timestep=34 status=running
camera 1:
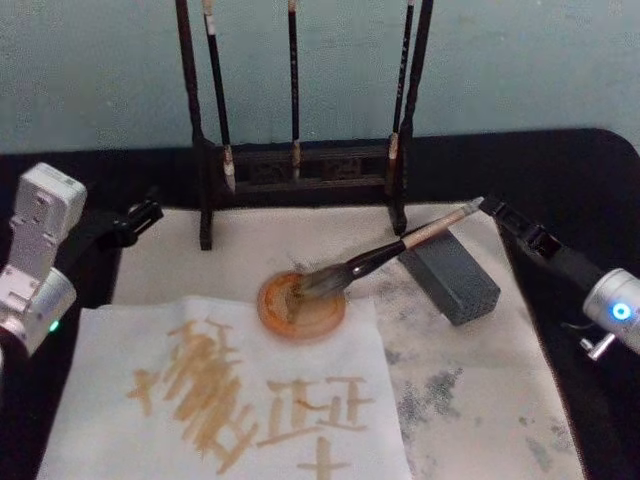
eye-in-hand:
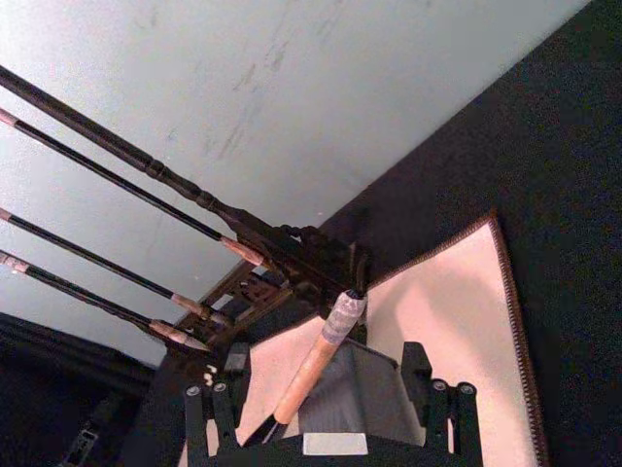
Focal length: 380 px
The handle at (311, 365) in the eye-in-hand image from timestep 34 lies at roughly 22.6 cm from the camera.
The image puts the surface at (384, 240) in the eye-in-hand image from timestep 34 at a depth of 36.6 cm.
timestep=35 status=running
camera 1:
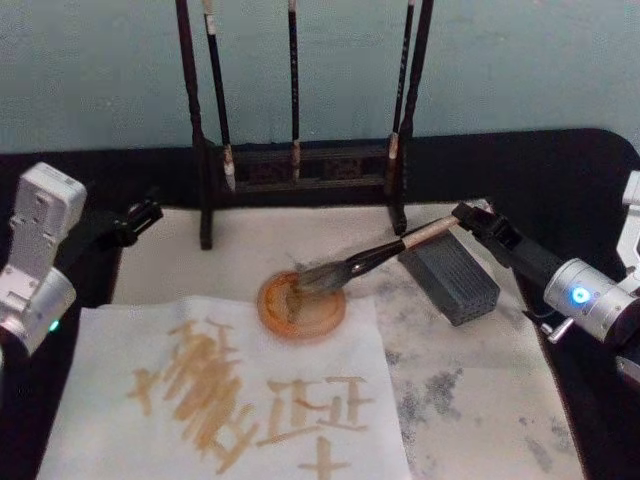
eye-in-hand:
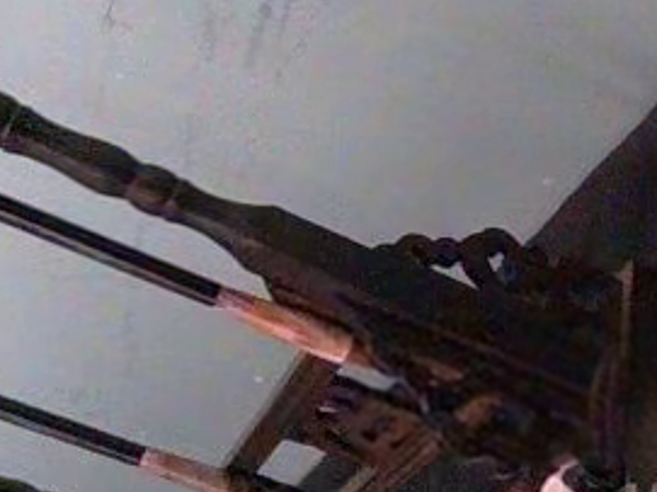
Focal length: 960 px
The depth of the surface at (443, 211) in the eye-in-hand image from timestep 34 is 31.1 cm.
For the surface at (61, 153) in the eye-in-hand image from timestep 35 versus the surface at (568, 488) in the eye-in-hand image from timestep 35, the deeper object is the surface at (61, 153) in the eye-in-hand image from timestep 35.
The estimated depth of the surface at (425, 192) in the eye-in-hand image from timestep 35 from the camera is 47.8 cm.
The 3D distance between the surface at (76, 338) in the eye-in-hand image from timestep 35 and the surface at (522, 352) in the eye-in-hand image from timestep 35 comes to 47.9 cm.
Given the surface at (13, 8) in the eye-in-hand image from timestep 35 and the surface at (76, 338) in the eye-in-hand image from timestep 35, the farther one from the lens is the surface at (76, 338) in the eye-in-hand image from timestep 35.
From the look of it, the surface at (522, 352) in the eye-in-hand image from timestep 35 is 26.2 cm from the camera.
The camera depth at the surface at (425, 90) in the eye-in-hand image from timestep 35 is 42.4 cm.
